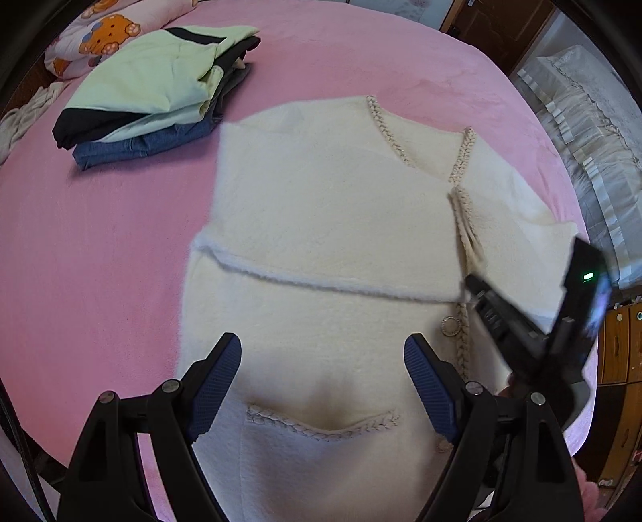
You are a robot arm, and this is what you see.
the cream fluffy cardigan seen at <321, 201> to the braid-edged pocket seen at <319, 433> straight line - 24.0 cm
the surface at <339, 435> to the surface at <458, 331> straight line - 17.3 cm
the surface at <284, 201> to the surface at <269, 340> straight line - 14.3 cm
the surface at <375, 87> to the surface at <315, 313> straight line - 46.4 cm
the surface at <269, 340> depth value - 23.0 cm
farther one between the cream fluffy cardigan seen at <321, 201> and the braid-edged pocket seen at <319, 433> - the cream fluffy cardigan
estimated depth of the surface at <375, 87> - 39.8 cm
